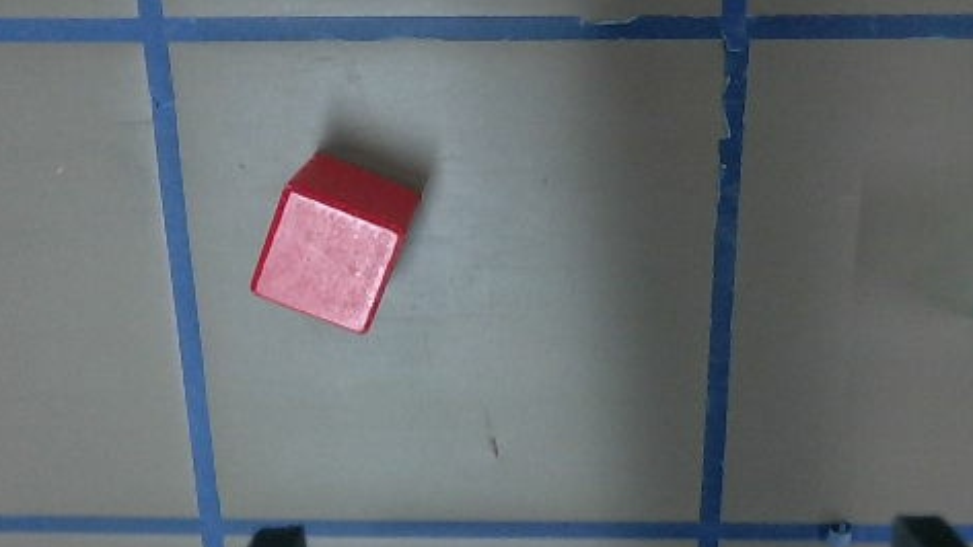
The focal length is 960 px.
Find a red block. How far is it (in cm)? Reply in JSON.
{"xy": [340, 225], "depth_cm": 37.8}
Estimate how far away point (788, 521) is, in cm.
47.6
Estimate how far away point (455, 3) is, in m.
0.40
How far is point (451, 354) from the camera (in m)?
0.45
